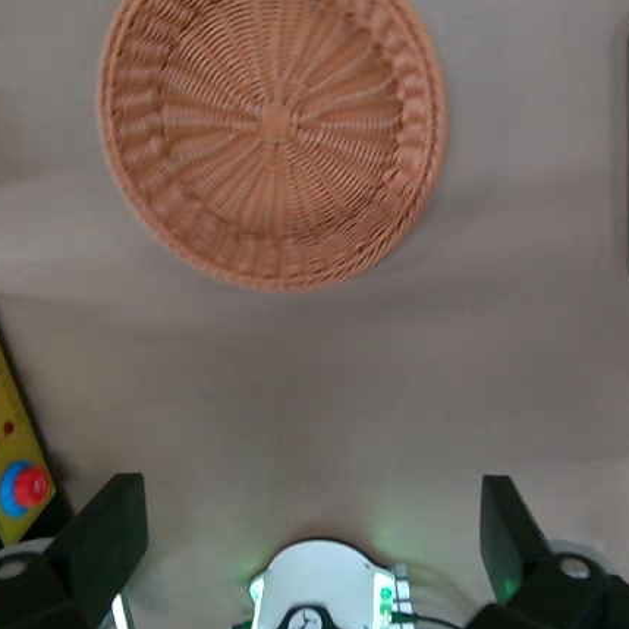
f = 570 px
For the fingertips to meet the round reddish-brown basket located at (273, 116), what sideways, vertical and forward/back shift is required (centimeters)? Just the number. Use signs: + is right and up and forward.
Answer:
[-6.4, +15.8, +37.9]
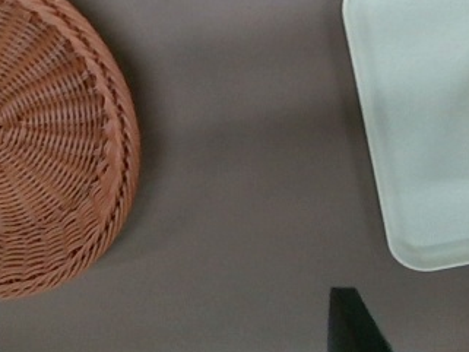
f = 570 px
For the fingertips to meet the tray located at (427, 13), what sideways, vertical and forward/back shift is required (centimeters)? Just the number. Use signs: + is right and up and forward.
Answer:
[+18.1, +8.2, +28.5]
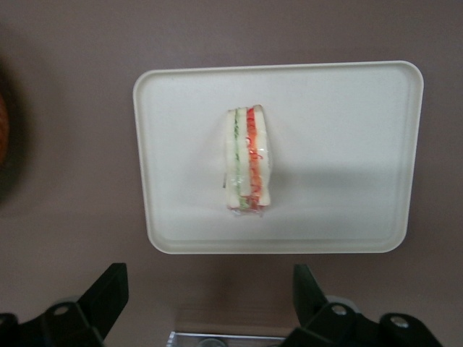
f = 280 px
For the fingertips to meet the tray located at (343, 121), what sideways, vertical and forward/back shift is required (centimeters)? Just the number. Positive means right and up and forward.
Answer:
[+16.2, +9.1, +23.3]
